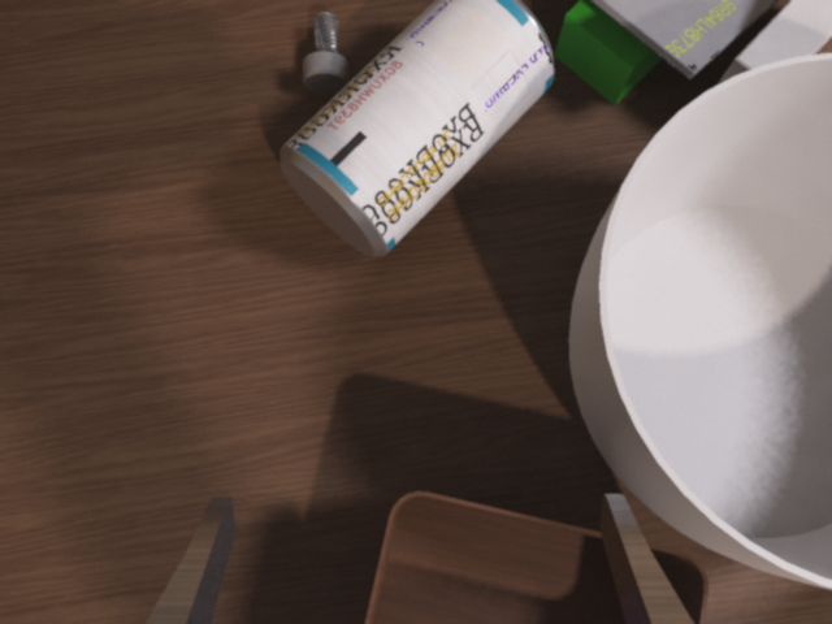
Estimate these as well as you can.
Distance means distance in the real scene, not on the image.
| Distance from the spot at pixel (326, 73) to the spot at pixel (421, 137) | 81 millimeters |
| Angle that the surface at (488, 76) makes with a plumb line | 56° |
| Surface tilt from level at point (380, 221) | 56° |
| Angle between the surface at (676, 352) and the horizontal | 0° |
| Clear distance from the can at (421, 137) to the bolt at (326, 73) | 18 millimeters |
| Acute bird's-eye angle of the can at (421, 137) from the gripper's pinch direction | 47° |
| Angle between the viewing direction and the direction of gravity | 14° |
